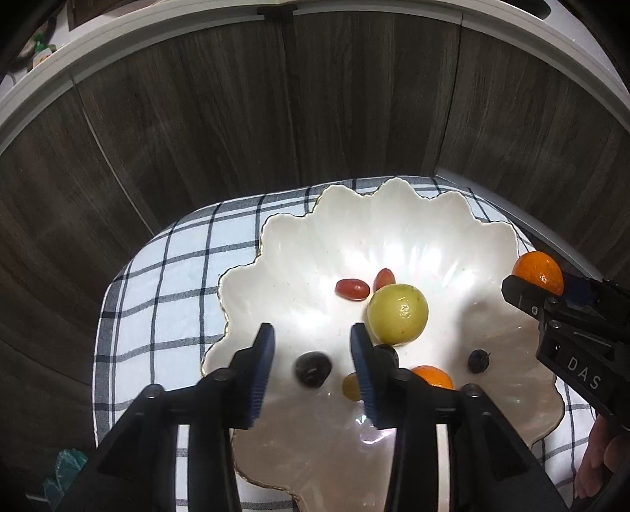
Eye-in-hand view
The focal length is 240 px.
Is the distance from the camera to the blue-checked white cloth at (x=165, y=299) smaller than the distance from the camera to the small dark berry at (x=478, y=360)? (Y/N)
N.

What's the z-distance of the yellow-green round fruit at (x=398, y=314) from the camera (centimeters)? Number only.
15.9

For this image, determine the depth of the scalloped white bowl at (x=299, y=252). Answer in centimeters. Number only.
20.3

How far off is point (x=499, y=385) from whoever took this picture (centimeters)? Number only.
14.4

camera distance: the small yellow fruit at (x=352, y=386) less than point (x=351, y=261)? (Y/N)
Y.

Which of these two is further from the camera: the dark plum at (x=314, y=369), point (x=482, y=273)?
point (x=482, y=273)

